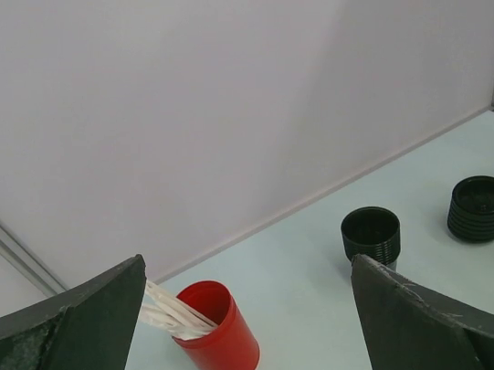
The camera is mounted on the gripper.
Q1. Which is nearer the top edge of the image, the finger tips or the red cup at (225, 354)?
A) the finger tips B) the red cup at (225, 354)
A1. A

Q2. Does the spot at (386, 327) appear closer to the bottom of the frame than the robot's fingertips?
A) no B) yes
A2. B

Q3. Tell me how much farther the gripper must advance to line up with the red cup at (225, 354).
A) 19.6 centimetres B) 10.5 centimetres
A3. B

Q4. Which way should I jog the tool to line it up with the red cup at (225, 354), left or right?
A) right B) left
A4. B

